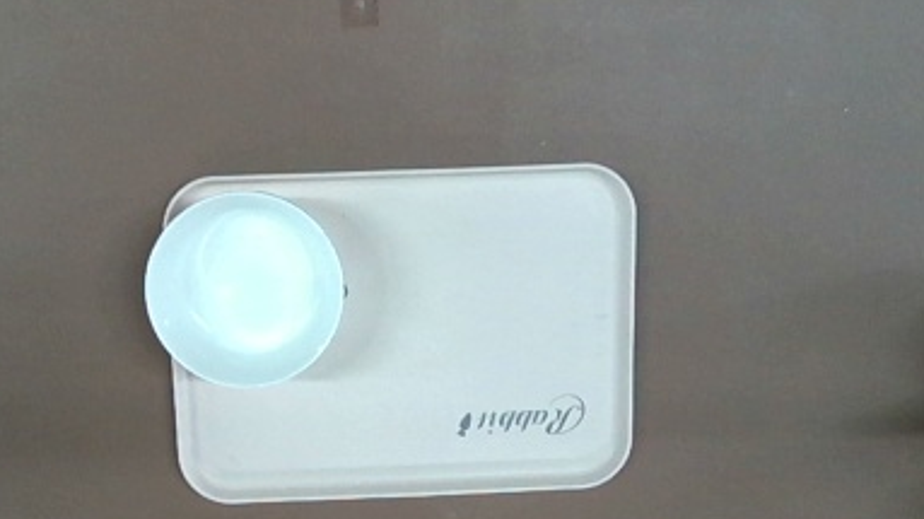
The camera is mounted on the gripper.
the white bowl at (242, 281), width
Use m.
0.119 meters.
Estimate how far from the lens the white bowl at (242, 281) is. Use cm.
59.7 centimeters.
